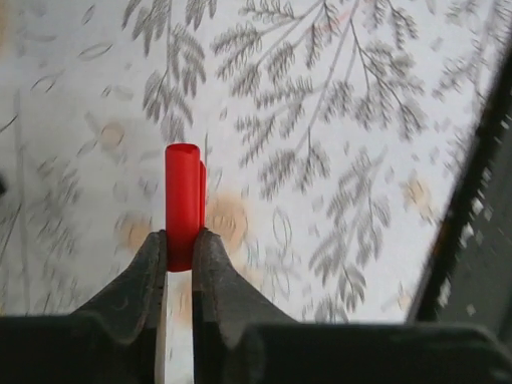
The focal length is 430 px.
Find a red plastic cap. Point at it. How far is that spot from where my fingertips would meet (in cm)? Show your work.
Where the fingertips would meet: at (186, 243), depth ~ 14.9 cm
Red plastic cap: at (183, 164), depth ~ 13.0 cm
Forward = object depth - fingertip depth = 13.0 - 14.9 = -1.9 cm
Right of the fingertips ~ -0.1 cm
Down from the fingertips ~ -2.6 cm
Distance = sqrt(forward**2 + right**2 + down**2) = sqrt((-1.9)**2 + (-0.1)**2 + (-2.6)**2) = 3.2 cm
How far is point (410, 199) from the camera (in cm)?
21.2
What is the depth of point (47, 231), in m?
0.194
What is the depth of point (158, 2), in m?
0.168
